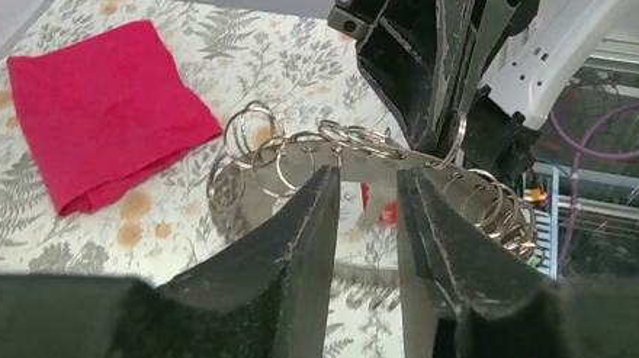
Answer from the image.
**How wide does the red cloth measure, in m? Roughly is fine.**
0.21m

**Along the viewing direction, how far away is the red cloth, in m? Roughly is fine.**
0.76m

